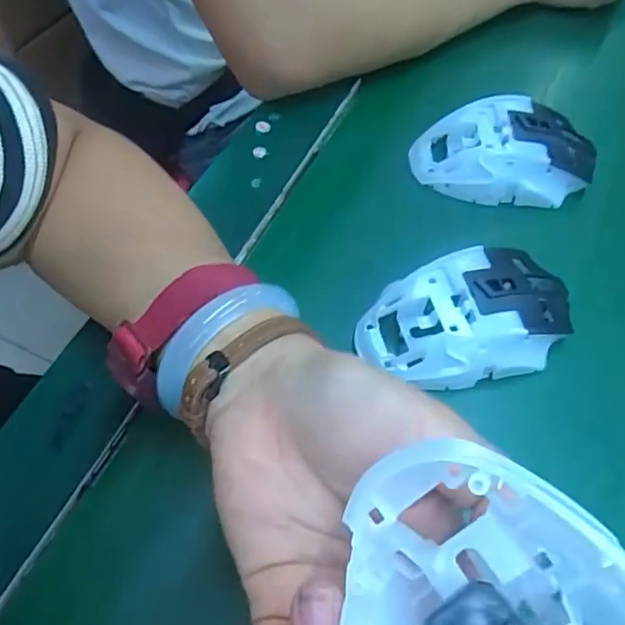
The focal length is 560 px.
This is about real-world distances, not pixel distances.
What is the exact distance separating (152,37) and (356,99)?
9.00 inches

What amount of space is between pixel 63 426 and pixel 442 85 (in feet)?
1.158

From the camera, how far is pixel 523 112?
13.49 inches

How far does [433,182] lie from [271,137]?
11.4cm

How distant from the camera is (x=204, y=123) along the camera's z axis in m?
0.580

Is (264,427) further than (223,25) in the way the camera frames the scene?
No

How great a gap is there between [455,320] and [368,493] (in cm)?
15.6

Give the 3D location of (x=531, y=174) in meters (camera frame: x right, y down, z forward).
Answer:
(0.134, -0.085, 0.332)

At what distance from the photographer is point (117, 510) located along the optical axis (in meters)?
0.272

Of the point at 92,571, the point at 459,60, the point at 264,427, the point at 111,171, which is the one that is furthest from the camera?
the point at 459,60

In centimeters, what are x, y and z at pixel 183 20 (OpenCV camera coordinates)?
(-11.5, -26.3, 49.6)

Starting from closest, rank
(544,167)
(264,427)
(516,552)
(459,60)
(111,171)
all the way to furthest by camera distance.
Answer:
1. (516,552)
2. (264,427)
3. (111,171)
4. (544,167)
5. (459,60)

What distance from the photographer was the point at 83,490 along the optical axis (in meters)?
0.272

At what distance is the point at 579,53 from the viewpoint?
1.411 ft

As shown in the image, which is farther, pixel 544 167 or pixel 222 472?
pixel 544 167

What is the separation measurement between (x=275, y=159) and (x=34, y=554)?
25.4 cm

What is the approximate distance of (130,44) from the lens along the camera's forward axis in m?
0.530

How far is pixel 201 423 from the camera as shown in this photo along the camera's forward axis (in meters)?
0.209

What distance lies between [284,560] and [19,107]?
217 mm

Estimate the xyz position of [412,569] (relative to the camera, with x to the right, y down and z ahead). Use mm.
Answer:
(27, 67, 150)

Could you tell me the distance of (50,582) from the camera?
257 millimetres

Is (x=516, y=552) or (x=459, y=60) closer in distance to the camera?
(x=516, y=552)

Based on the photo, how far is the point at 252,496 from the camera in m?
0.182
